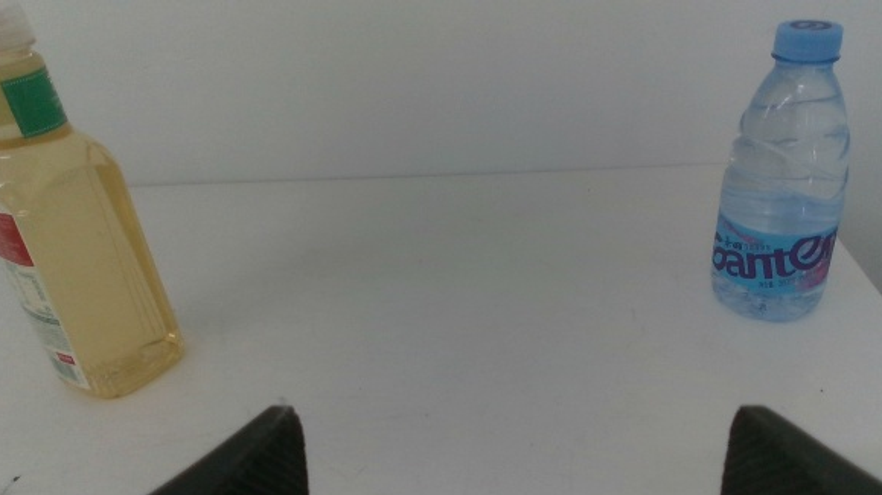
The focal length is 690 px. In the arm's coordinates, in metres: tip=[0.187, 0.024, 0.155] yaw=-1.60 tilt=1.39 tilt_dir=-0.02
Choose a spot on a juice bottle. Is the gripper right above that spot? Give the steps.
Juice bottle: pixel (69, 259)
Going straight down, the gripper lands: below the picture
Gap right in the picture ~ -0.212 m
Gap up in the picture ~ 0.208 m
Picture right, in the arm's axes = (cos(yaw), sin(yaw)) = (cos(-1.60), sin(-1.60)) = (-0.029, -1.000)
Picture up, in the arm's axes = (-sin(yaw), cos(yaw)) = (1.000, -0.029)
Move = gap right * picture right + gap up * picture up = -0.212 * (-0.029, -1.000) + 0.208 * (1.000, -0.029) = (0.214, 0.206) m
Target = tip + move = (0.187, 0.024) + (0.214, 0.206) = (0.401, 0.230) m
Distance to move = sqrt(0.214**2 + 0.206**2) = 0.297 m
Lined up (within 0.02 m)? 0.297 >= 0.02, so no
